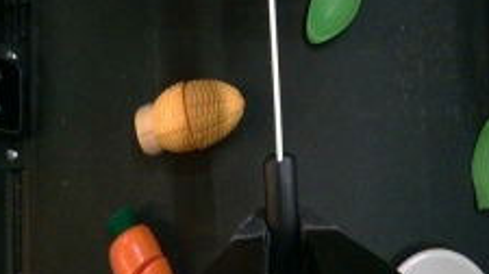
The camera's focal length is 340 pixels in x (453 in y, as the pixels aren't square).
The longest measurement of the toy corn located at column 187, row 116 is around 0.076 meters.
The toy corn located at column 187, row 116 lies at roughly 0.232 meters from the camera.
